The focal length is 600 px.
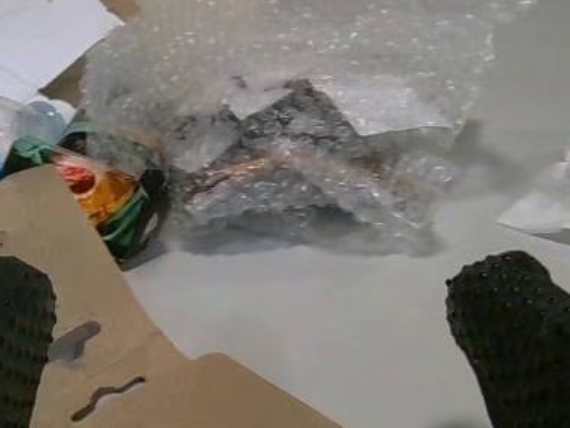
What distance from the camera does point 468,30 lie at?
0.210 metres

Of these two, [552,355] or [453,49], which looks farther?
[453,49]

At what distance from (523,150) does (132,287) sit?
0.159 m

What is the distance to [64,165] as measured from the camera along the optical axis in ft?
0.617

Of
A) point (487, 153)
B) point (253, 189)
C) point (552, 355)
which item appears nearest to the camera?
point (552, 355)

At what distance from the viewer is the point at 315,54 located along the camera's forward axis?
0.689 feet

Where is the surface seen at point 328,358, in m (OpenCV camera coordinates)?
(0.011, 0.038, 0.158)

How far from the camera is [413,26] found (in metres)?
0.210

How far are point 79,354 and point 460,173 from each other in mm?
152

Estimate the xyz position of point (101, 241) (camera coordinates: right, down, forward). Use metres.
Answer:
(-0.055, 0.008, 0.174)

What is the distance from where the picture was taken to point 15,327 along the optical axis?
76 mm

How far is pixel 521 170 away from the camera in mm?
233

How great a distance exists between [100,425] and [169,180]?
88 mm

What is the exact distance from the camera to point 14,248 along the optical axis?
0.159 meters

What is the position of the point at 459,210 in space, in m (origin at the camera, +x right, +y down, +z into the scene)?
(0.059, -0.001, 0.214)

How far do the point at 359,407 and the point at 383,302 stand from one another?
4.0cm

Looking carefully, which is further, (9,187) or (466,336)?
(9,187)

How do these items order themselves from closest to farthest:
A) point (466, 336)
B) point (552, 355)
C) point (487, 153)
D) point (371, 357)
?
point (552, 355) → point (466, 336) → point (371, 357) → point (487, 153)

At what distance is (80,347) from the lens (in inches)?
6.16

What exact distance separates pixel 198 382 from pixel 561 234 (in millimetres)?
126

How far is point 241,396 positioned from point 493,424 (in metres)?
0.065

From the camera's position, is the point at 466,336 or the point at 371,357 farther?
the point at 371,357

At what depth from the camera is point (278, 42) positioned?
208 millimetres
